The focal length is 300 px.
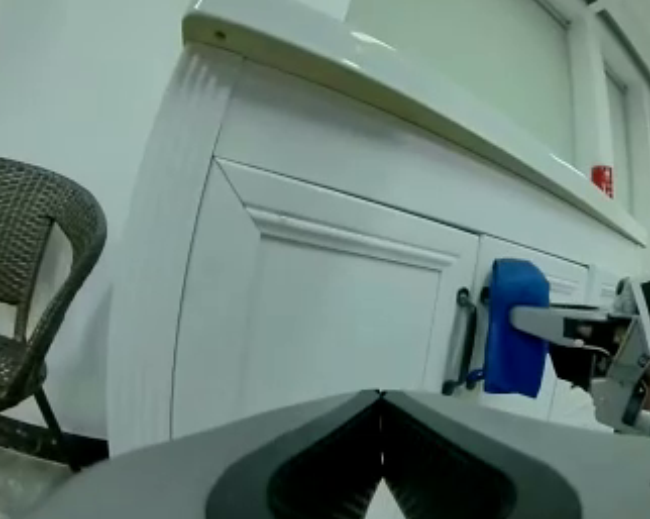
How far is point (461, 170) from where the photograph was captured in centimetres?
31.2

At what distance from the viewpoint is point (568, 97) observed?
55.25 inches

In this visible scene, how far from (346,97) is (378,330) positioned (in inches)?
8.81

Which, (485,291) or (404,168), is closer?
(404,168)

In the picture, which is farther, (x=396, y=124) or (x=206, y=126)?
(x=396, y=124)

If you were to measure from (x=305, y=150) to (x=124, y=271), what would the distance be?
0.562ft

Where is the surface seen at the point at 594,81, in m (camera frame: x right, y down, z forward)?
(1.664, -1.143, 1.282)

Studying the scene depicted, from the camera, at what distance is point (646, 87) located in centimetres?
160.2

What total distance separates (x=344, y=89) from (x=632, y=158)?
3007 mm

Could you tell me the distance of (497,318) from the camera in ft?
0.930

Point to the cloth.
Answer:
[513,368]

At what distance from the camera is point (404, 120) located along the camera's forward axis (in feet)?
0.933

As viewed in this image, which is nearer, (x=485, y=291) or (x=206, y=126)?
(x=206, y=126)

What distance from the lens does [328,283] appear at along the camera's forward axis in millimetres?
270

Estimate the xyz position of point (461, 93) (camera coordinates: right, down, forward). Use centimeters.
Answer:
(13.8, -17.6, 27.3)

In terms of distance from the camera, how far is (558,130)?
53.06 inches

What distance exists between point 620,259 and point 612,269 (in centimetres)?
6.0

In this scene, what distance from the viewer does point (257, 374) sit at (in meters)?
0.251
